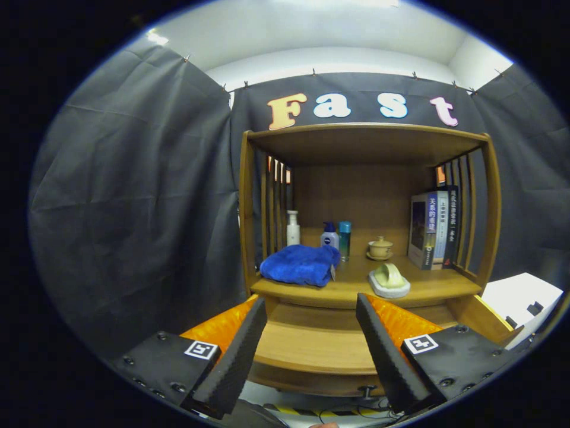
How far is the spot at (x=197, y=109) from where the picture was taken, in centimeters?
106.1 centimeters from the camera.
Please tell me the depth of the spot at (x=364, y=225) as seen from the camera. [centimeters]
It's roughly 69.2 centimeters from the lens.
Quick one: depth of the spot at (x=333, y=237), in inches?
Approximately 25.1 inches.
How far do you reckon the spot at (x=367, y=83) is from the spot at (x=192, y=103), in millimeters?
About 1271 millimeters.
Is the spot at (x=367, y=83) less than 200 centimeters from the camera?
yes
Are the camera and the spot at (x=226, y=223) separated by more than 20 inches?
yes
